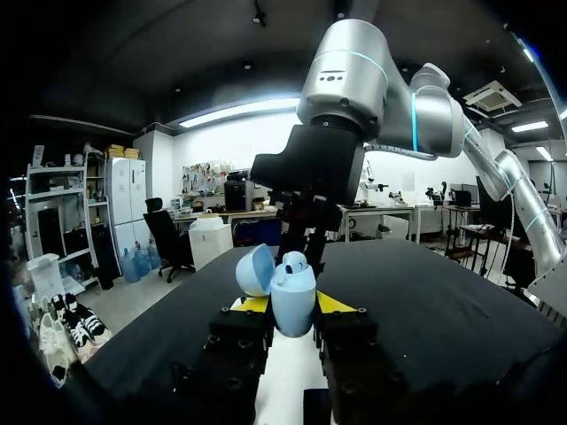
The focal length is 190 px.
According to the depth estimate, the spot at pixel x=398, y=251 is 51.9 cm from the camera.
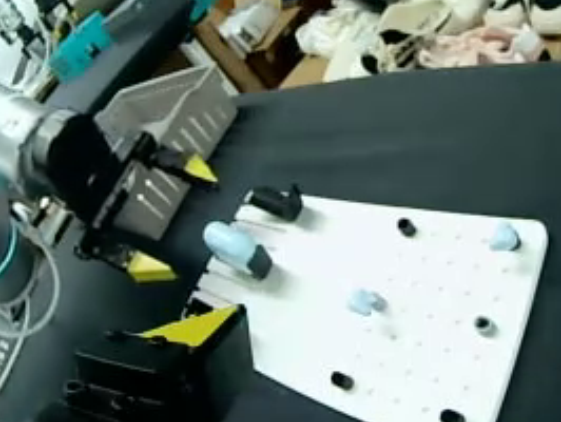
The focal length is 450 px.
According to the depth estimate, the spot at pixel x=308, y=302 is 34.0 cm from the camera.
